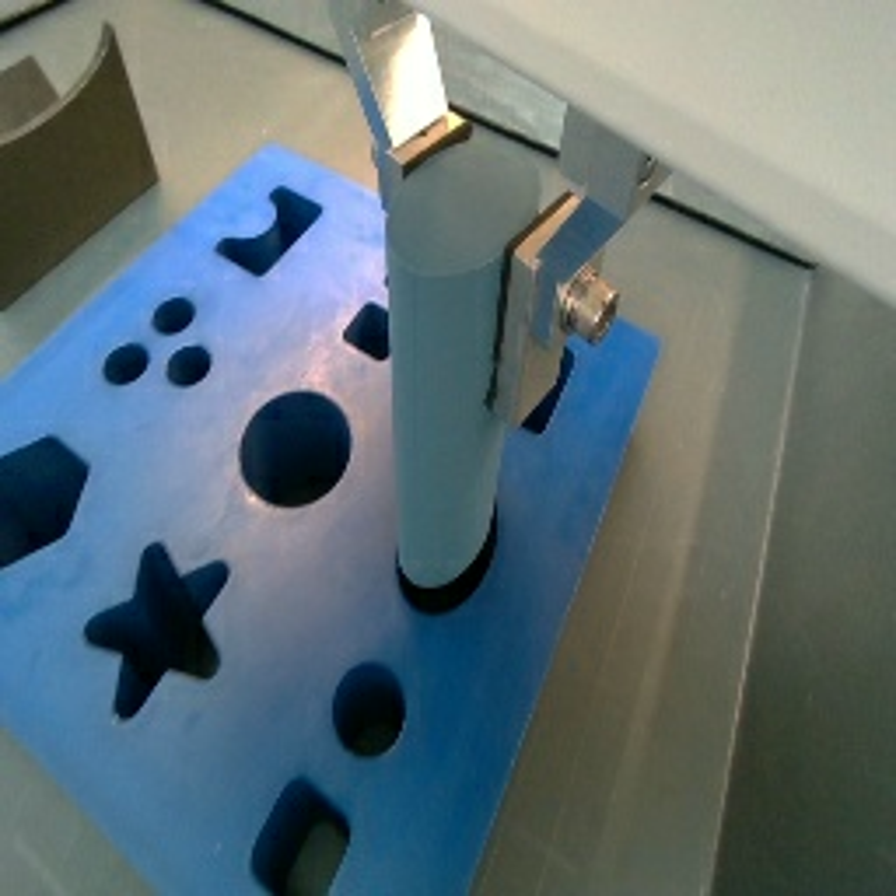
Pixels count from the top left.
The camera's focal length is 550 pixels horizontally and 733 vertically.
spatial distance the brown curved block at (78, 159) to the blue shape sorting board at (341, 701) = 12 inches
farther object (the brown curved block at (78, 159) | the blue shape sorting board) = the brown curved block
